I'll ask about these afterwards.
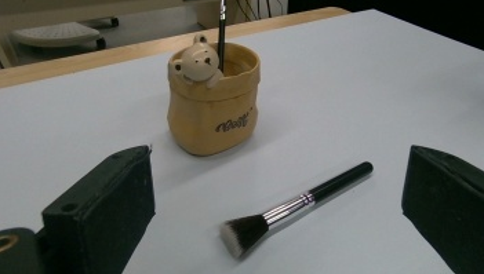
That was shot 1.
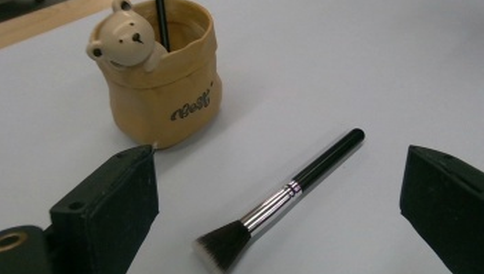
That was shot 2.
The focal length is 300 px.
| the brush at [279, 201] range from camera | 19.1cm |
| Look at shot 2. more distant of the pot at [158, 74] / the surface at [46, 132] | The surface at [46, 132] |
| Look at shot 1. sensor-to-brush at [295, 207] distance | 22.6cm |
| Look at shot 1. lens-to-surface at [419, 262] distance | 20.5cm |
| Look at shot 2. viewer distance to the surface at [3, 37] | 35.1cm |
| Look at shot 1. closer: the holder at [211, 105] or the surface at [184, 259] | The surface at [184, 259] |
